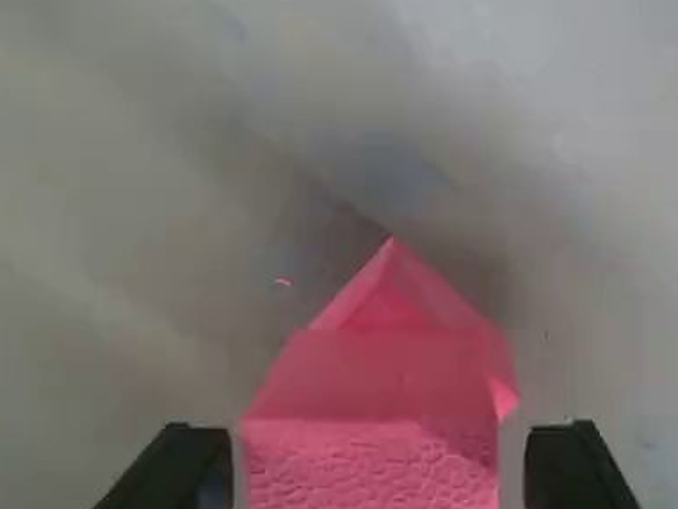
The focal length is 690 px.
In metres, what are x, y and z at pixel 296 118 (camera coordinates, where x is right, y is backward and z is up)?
(-0.016, -0.266, 0.052)

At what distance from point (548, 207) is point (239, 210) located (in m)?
0.122

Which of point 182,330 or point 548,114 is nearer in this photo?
point 548,114

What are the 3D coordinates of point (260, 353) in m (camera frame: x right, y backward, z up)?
(-0.031, -0.292, -0.040)

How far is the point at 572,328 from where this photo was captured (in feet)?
0.890

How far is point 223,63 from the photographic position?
26.5 centimetres

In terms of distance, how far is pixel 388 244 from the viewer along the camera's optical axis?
0.870ft

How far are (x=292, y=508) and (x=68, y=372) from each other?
0.576ft

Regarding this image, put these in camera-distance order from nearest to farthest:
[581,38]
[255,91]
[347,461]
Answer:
[347,461], [581,38], [255,91]

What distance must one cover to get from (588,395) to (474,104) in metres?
0.129

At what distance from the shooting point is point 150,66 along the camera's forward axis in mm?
269

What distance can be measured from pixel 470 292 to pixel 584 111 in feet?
0.274

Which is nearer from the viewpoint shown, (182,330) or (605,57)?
(605,57)

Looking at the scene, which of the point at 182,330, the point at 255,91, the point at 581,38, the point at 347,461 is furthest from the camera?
the point at 182,330

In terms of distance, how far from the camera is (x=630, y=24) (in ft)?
0.788

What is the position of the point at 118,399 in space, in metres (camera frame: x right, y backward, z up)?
(-0.091, -0.305, -0.060)

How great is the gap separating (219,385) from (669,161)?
0.203 metres

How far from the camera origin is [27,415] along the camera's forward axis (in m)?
0.313

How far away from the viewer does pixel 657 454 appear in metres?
0.279

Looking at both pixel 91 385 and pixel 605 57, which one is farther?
pixel 91 385

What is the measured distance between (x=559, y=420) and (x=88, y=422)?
199 mm

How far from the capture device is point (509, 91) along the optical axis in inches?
9.93

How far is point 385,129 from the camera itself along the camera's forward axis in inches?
10.33
